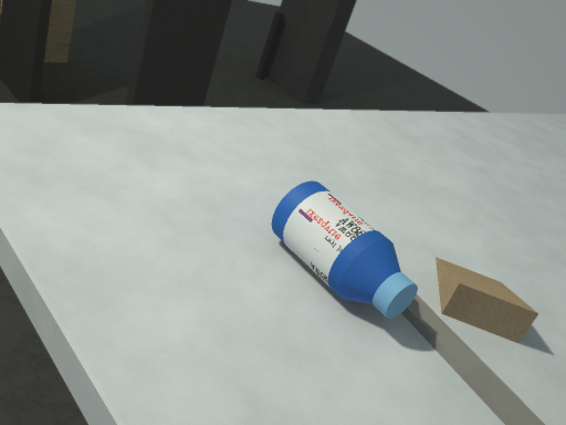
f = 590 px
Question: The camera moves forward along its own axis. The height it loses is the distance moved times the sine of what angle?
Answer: 28°.

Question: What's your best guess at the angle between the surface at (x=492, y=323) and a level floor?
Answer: 90°.

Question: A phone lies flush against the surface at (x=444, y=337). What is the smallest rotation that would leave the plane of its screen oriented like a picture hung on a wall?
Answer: 89°.

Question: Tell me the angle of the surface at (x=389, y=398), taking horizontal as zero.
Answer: 0°.

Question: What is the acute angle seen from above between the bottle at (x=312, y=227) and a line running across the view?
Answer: 51°.

